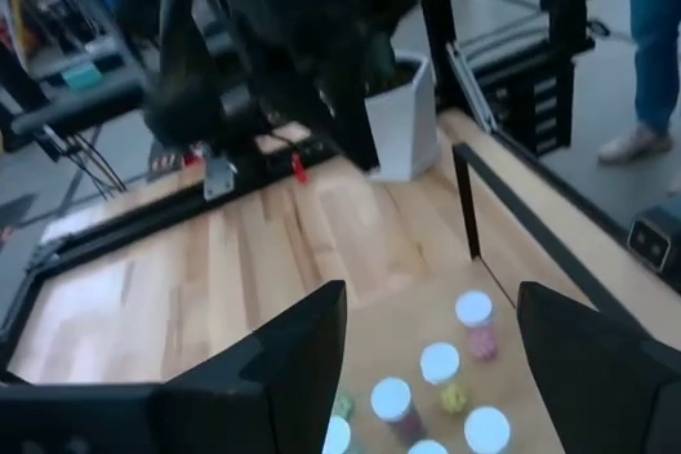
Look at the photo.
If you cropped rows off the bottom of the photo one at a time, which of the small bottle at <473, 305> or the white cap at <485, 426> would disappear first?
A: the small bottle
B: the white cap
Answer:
B
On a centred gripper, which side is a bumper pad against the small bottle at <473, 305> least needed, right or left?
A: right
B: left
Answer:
B
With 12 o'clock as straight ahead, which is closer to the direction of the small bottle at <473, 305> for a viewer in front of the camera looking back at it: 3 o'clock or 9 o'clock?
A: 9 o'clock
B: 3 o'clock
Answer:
A
